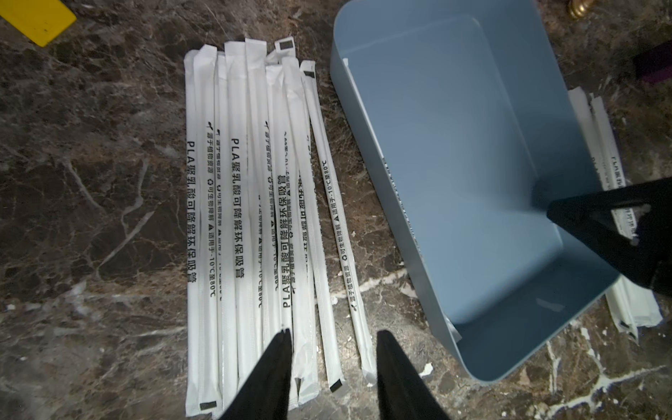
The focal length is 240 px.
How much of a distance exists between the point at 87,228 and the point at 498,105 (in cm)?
34.3

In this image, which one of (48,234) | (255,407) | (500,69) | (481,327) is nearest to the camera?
(255,407)

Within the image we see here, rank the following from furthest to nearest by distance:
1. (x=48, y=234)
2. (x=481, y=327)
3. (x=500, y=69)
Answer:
(x=500, y=69) > (x=481, y=327) > (x=48, y=234)

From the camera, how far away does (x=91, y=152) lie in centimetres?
15.2

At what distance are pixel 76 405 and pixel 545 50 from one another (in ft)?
1.350

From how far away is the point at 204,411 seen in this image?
159 mm

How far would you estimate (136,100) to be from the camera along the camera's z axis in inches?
6.32

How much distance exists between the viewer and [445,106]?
0.219m

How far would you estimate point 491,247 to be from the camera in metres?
0.225

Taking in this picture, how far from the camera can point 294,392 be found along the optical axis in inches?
6.88

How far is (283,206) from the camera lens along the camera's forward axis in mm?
177

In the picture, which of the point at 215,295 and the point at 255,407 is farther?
the point at 215,295

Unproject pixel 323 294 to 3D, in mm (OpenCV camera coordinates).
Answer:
(-10, 60, 183)

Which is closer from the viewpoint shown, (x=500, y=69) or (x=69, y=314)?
(x=69, y=314)

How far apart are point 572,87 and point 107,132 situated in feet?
1.439

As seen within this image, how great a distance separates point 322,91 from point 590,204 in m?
0.221

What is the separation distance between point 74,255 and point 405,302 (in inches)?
9.24

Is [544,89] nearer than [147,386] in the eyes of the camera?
No

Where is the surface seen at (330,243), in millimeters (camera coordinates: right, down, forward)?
(-5, 25, 192)

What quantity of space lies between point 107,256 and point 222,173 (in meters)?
0.088

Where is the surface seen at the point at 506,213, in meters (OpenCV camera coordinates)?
(0.160, 0.003, 0.231)

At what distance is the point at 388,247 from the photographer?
0.668ft

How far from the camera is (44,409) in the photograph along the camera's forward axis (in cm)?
14.1
